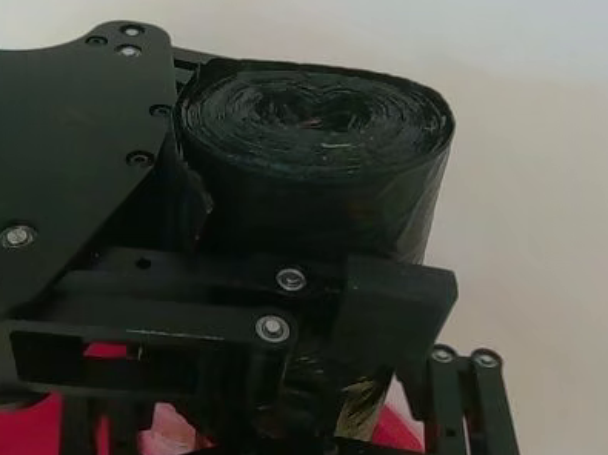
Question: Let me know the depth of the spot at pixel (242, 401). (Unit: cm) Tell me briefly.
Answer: The distance between the lens and the spot at pixel (242, 401) is 10.9 centimetres.

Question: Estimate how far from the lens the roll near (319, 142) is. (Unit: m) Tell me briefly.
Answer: The distance from the camera to the roll near (319, 142) is 0.103 metres.

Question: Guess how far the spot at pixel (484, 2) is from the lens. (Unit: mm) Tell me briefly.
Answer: From the viewpoint of this photo, the spot at pixel (484, 2) is 250 millimetres away.

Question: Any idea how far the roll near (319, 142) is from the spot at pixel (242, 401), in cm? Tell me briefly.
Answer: Straight-line distance, the roll near (319, 142) to the spot at pixel (242, 401): 4.8 centimetres.

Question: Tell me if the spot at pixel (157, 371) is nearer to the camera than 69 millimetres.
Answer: no

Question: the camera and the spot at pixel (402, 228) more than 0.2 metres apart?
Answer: no

